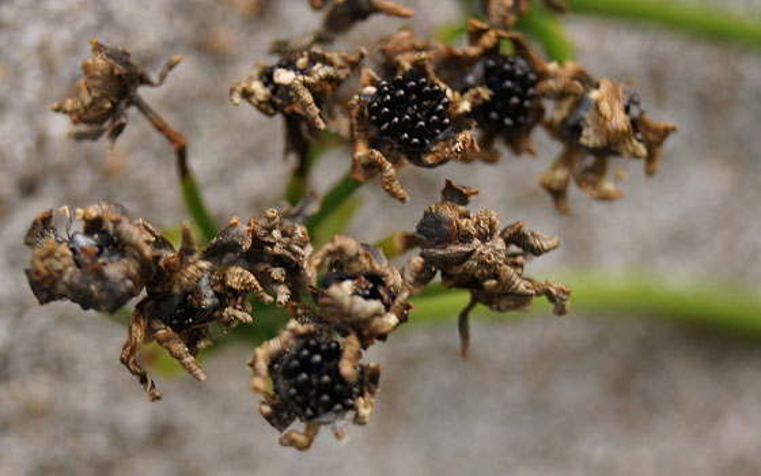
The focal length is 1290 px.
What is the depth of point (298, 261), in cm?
11.0
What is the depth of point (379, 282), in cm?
10.8
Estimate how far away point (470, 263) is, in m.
0.110
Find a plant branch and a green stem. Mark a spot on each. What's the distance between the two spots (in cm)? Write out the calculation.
Plant branch: pixel (181, 169), depth ≈ 12.4 cm
Green stem: pixel (197, 207), depth ≈ 12.7 cm
Offset across the image ≈ 0.4 cm
Depth offset = 12.7 - 12.4 = 0.3 cm
Distance = √(offset across the image² + depth offset²) = √(0.4² + 0.3²) = 0.5 cm
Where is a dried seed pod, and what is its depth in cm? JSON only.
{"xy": [480, 257], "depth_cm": 10.9}
